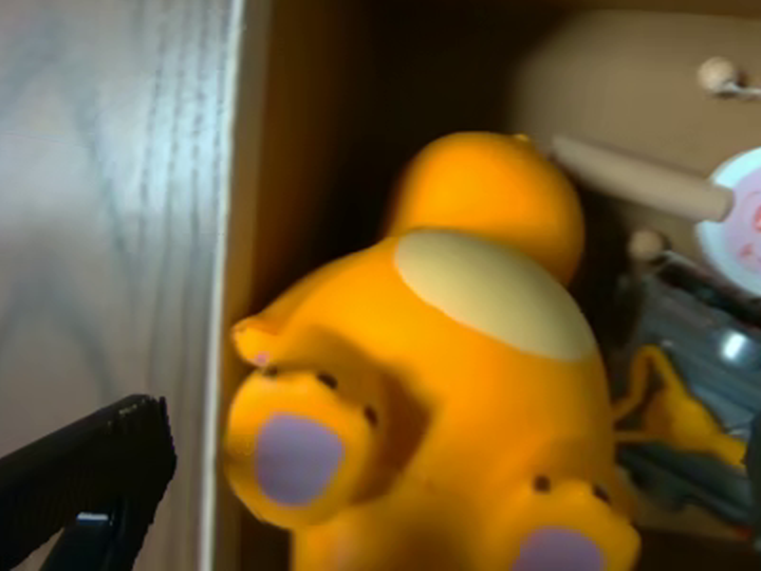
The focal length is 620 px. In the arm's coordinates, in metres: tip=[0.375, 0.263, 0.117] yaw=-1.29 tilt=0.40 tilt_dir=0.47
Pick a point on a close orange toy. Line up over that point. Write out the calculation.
Close orange toy: pixel (418, 448)
Going straight down, the gripper lands at: (460, 416)
Gap right in the picture ≈ -0.008 m
Gap up in the picture ≈ -0.005 m
Picture right, in the arm's axes = (cos(yaw), sin(yaw)) = (cos(-1.29), sin(-1.29)) = (0.277, -0.961)
Picture up, in the arm's axes = (-sin(yaw), cos(yaw)) = (0.961, 0.277)
Move = gap right × picture right + gap up × picture up = -0.008 × (0.277, -0.961) + (-0.005) × (0.961, 0.277) = (-0.007, 0.006) m
New position = tip + move = (0.375, 0.263) + (-0.007, 0.006) = (0.368, 0.269) m
Length of the move = √((-0.007)² + 0.006²) = 0.009 m
Lined up to begin with (within 0.02 m)? 0.009 < 0.02, so yes
